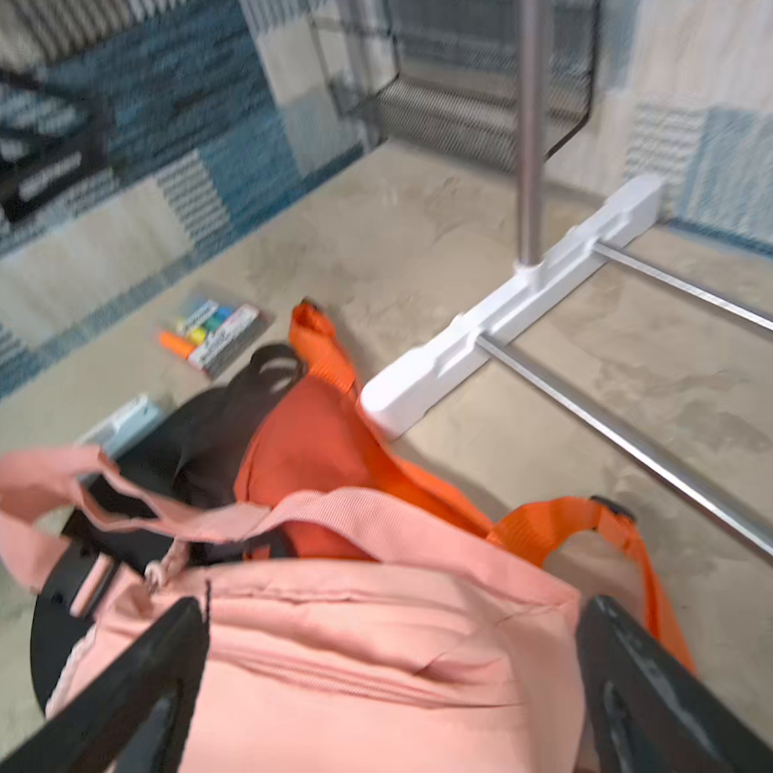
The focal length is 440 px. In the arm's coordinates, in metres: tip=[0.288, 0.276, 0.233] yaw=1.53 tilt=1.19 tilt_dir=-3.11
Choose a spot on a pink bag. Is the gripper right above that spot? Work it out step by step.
Pink bag: at (404, 662)
Where the gripper would land: (448, 708)
Offset right in the image ≈ -0.021 m
Offset up in the image ≈ 0.017 m
Image right, in the arm's axes = (cos(yaw), sin(yaw)) = (cos(1.53), sin(1.53)) = (0.041, 0.999)
Image up, in the arm's axes = (-sin(yaw), cos(yaw)) = (-0.999, 0.041)
Move = offset right × image right + offset up × image up = -0.021 × (0.041, 0.999) + 0.017 × (-0.999, 0.041) = (-0.018, -0.020) m
Target = tip + move = (0.288, 0.276) + (-0.018, -0.020) = (0.270, 0.256) m
Distance to move = √((-0.018)² + (-0.020)²) = 0.027 m
Lined up (within 0.02 m)? 0.027 ≥ 0.02, so no
